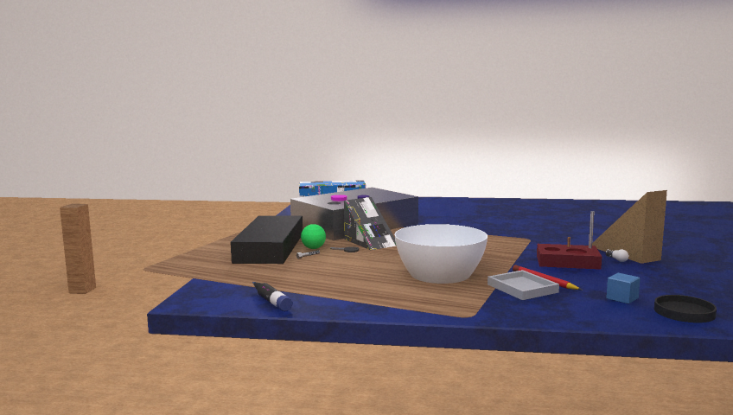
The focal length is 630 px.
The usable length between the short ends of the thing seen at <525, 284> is 6.5 centimeters.
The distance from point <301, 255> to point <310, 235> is 5.1 centimeters.
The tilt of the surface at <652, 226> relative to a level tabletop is 90 degrees.
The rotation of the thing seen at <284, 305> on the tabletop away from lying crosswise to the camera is 57 degrees.
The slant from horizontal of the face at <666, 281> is 0 degrees.
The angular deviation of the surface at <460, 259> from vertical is 17 degrees.
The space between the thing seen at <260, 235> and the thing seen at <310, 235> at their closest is 1.4 centimeters.
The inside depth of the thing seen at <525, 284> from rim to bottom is 0.8 centimeters.
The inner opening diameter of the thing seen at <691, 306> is 6.5 centimeters.
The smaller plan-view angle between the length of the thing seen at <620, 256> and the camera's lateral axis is 50 degrees.
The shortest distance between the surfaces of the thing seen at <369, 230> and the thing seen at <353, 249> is 1.4 centimeters.
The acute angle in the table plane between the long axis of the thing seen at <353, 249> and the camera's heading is 75 degrees.
